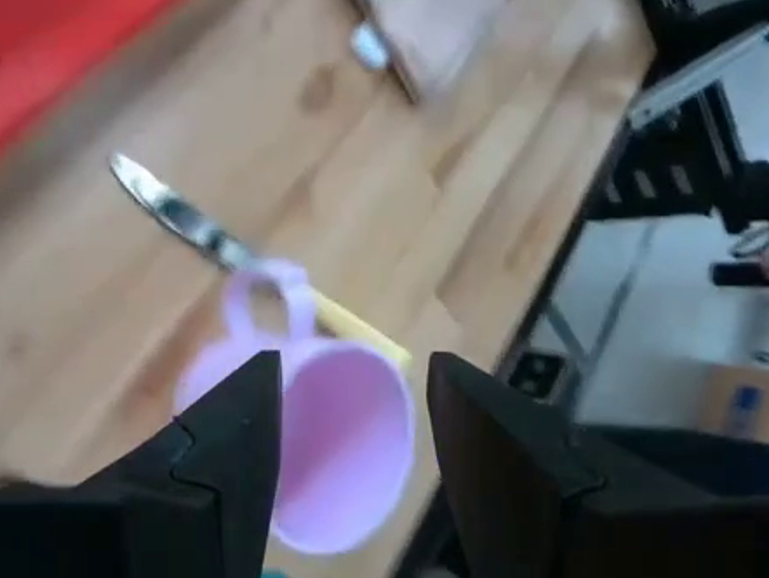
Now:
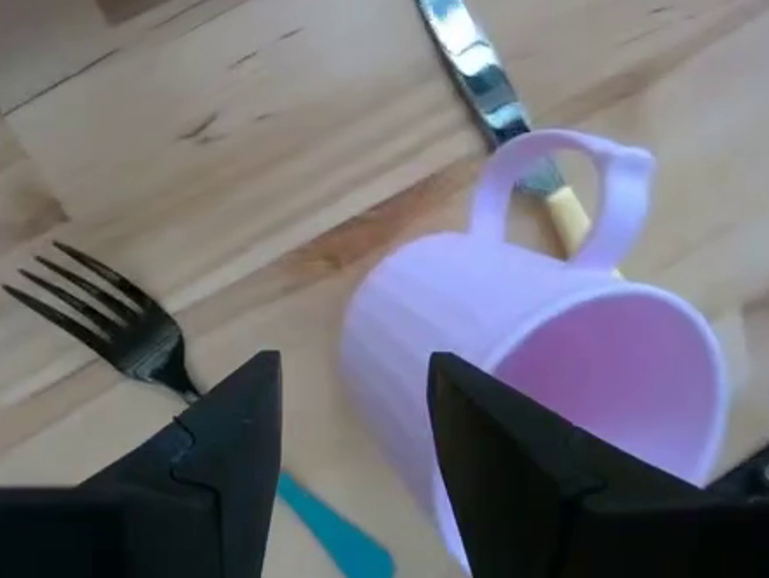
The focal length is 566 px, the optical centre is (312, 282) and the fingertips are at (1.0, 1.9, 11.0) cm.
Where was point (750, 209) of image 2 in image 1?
[411, 232]
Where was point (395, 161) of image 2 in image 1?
[165, 306]
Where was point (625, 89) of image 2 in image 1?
[297, 197]
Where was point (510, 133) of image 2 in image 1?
[236, 260]
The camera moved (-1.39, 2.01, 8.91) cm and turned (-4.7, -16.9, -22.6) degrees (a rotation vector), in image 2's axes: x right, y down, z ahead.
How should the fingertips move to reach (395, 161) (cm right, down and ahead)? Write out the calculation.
In image 1: (165, 306)
Lens distortion: small
Corrected for the turn = (165, 306) rotated by (4.7, 16.9, 22.6) degrees = (342, 236)
Parallax in y = 236 - 161 = 75 px
Pixels from centre = 236 - 282 = -46 px
Depth = (focal length * move down - pixels from centre * move ahead) / parallax = (566 * 2.01 - (-46) * 8.91) / 75 = (1137.66 - (-409.86)) / 75 = 1547.52 / 75 = 20.6 cm
Right of the camera = (x - centre x) * depth / focal length = (395 - 312) * 20.6 / 566 = 3.0 cm
Down from the camera = (y - centre y) * depth / focal length = (161 - 282) * 20.6 / 566 = -4.4 cm
From the fingertips = (right, down, depth) - fingertips = (3.0, -4.4, 20.6) - (1.0, 1.9, 11.0) = (2.0, -6.3, 9.6) cm
Would the fingertips close on that exact spot? no
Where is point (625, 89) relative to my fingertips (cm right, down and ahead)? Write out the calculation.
In image 1: (297, 197)
Lens distortion: small
Corrected for the turn = (297, 197) rotated by (4.7, 16.9, 22.6) degrees = (511, 180)
Parallax in x = 511 - 625 = -114 px
Pixels from centre = 511 - 312 = 199 px
Depth = (focal length * move right - pixels from centre * move ahead) / parallax = (566 * (-1.39) - 199 * 8.91) / (-114) = (-786.74 - 1773.09) / (-114) = -2559.83 / (-114) = 22.5 cm
Right of the camera: about 12.6 cm
Down from the camera: about -7.8 cm
From the fingertips = (right, down, depth) - fingertips = (12.6, -7.8, 22.5) - (1.0, 1.9, 11.0) = (11.6, -9.7, 11.5) cm
Would the fingertips close on that exact spot? no
